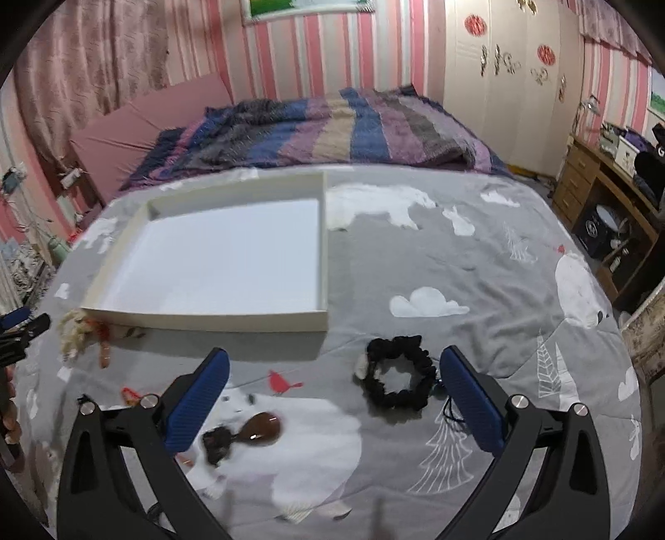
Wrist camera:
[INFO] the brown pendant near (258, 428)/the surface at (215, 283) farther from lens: surface at (215, 283)
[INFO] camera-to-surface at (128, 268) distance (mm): 300
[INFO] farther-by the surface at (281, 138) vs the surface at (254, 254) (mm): 888
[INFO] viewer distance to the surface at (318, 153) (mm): 1011
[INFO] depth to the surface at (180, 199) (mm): 366
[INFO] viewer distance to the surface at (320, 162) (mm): 1001
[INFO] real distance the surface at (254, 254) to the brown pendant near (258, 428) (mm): 199
